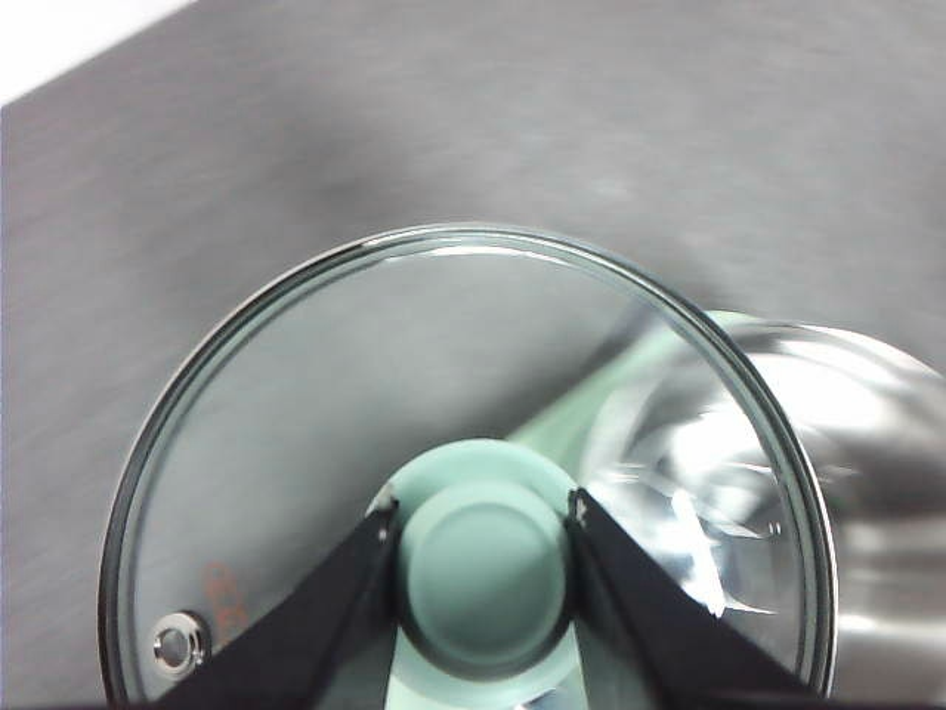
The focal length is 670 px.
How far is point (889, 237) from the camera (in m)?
0.420
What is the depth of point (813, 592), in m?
0.146
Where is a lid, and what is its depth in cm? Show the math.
Pixel: (271, 417)
Opposite edges: (127, 465), (806, 465)
Size in the image = 806 - 127 = 679 px
True size ≈ 14.9 cm
Depth = focal length × true size / size in the image = 670 × 14.9 / 679 = 14.7 cm
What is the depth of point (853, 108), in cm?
44.5
